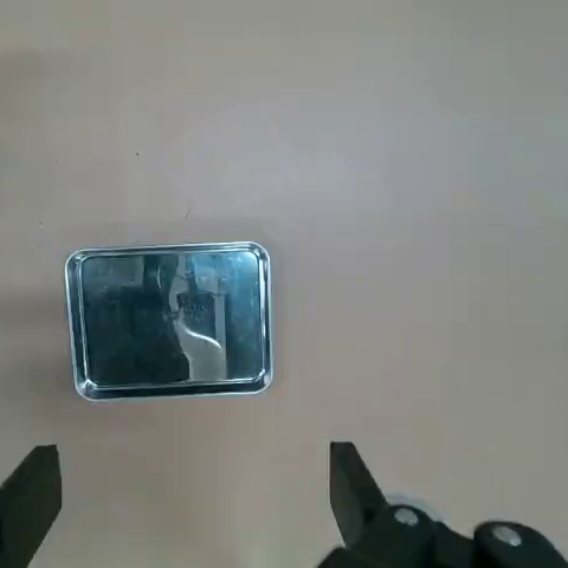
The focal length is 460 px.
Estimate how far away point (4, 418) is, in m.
0.633
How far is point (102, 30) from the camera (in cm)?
57.1
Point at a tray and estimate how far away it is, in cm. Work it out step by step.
Position in the image: (170, 321)
Opposite edges: (69, 325), (271, 316)
Span in the image = √((271 - 69)² + (325 - 316)²) = 202 px
Actual span ≈ 27.1 cm
Depth = focal length · actual span / span in the image = 460 · 27.1 / 202 = 61.7 cm
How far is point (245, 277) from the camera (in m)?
0.609
